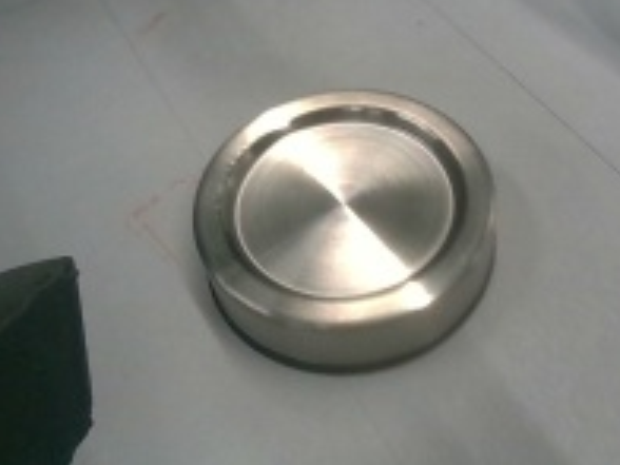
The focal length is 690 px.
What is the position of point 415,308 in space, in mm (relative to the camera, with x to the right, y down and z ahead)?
(23, 16, 146)

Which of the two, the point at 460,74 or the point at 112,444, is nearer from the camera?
the point at 112,444

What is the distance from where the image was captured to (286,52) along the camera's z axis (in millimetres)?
223

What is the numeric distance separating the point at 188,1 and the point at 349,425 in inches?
6.42

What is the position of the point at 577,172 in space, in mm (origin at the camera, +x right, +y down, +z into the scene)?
(72, -16, 181)

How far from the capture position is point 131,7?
24.6 centimetres

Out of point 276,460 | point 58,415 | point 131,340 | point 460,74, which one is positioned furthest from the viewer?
point 460,74

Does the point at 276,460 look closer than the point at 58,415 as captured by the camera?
No

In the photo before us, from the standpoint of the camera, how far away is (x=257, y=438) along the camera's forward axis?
0.152 metres

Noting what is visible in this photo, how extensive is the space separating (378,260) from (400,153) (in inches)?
1.23

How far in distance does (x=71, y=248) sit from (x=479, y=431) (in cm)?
11.6

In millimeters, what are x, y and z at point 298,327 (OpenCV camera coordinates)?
(-2, 20, 148)

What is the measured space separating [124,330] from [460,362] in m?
0.082

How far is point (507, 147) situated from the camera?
0.189 meters

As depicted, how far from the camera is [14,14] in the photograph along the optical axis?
25.2cm

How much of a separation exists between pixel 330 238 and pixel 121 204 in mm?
68

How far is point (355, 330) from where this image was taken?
0.146m

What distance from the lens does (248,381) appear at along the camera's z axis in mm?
160

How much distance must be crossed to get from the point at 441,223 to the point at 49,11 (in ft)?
0.565

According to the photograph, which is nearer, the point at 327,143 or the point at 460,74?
the point at 327,143

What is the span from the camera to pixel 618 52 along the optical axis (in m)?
0.205

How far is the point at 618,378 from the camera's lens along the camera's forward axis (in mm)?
148

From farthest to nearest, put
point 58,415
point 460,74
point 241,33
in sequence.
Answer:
point 241,33
point 460,74
point 58,415
